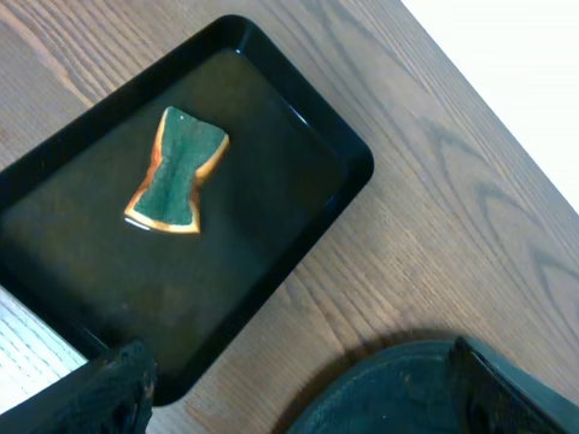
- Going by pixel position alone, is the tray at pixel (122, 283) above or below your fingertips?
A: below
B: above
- B: above
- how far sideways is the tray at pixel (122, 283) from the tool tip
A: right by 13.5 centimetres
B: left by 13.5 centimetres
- B: left by 13.5 centimetres
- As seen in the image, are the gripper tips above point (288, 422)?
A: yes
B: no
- A: yes
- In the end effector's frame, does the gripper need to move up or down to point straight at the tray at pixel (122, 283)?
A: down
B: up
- A: down
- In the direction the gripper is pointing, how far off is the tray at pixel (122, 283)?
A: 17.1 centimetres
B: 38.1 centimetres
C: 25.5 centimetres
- A: 17.1 centimetres
